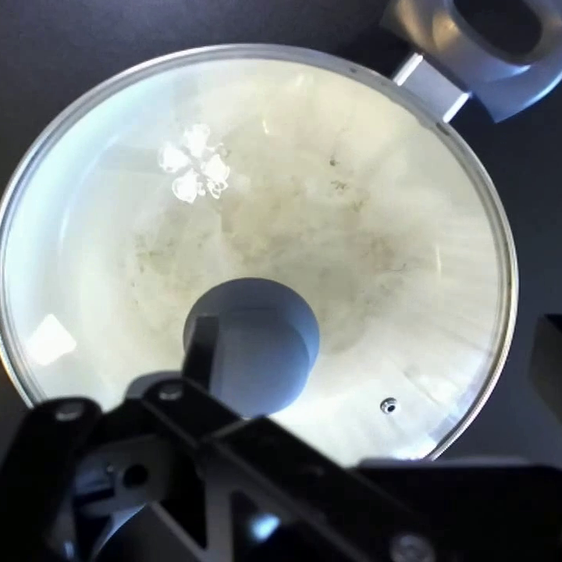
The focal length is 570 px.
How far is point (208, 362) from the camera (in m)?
0.129
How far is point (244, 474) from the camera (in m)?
0.086
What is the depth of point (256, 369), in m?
0.252
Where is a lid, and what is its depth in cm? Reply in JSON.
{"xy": [247, 162], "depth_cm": 33.5}
